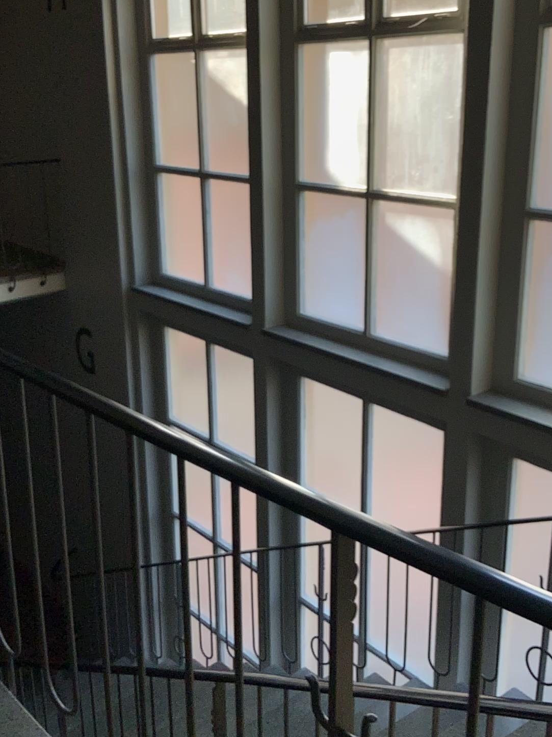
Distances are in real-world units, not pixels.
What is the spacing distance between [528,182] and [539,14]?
725mm

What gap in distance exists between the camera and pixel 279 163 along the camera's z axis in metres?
4.86

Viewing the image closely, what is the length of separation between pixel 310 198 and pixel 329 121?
0.47 meters

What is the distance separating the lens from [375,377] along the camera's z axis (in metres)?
4.64

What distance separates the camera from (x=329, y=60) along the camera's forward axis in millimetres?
4680

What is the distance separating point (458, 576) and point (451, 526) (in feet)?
11.6

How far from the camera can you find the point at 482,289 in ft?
12.7

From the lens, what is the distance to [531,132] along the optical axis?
362 cm

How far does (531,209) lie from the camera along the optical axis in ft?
12.2

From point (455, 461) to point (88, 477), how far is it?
115 inches

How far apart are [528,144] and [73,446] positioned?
277 cm

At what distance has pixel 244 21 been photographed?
482cm

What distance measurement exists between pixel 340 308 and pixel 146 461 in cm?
361

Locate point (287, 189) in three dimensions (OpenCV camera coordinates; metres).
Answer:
(0.07, -1.07, 4.91)

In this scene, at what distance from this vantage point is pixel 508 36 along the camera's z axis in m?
3.52

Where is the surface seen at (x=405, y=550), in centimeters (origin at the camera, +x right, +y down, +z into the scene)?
(17, 23, 107)

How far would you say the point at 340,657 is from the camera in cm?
121

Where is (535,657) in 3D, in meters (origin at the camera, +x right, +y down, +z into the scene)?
(1.14, 1.26, 3.61)
